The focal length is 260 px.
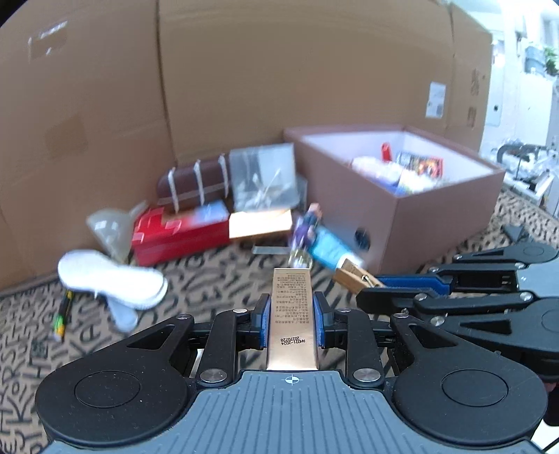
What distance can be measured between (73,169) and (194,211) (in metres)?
0.21

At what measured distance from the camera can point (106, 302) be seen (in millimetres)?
282

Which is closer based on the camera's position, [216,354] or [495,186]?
[216,354]

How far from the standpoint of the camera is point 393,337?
0.09m

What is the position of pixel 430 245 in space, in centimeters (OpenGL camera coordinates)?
(17.8, -1.0, -29.6)

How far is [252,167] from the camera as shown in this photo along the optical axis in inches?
13.20

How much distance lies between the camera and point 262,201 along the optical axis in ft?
1.15

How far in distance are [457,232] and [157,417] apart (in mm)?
390

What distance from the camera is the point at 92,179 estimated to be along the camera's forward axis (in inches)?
12.15

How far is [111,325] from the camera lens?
0.829 ft

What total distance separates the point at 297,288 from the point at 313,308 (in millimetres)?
17

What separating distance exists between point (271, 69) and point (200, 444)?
17.16 inches

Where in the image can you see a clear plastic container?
[264, 176]

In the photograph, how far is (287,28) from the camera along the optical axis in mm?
315

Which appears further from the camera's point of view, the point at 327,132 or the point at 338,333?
the point at 327,132

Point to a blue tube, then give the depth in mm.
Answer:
[330, 250], 322 mm

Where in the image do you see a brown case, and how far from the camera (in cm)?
(196, 182), 35.3 cm

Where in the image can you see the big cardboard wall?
[245,70]

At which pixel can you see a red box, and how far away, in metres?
(182,234), 0.328 metres

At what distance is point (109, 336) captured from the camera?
23.8 centimetres

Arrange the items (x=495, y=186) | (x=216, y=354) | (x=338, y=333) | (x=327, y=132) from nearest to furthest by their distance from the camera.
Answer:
(x=216, y=354), (x=338, y=333), (x=495, y=186), (x=327, y=132)

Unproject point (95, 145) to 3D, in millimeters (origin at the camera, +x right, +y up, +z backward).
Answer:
(-285, 135, -287)

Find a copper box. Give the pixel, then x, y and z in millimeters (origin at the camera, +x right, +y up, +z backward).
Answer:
[260, 224], at (-38, 17, -343)
